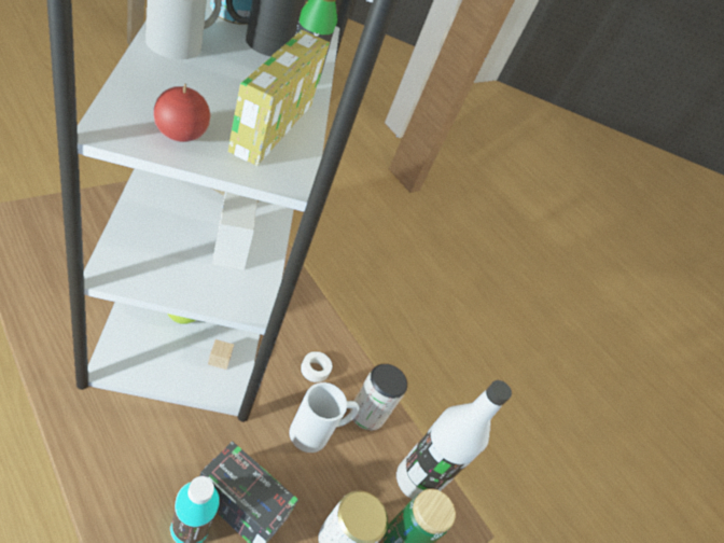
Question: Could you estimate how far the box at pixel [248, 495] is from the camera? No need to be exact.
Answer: The depth is 83 centimeters.

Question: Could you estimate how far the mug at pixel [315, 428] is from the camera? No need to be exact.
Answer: The depth is 93 centimeters.

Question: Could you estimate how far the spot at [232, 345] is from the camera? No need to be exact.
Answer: The depth is 102 centimeters.

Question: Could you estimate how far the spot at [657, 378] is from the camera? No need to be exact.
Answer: The depth is 251 centimeters.

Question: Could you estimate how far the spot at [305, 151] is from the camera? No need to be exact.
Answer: The depth is 71 centimeters.

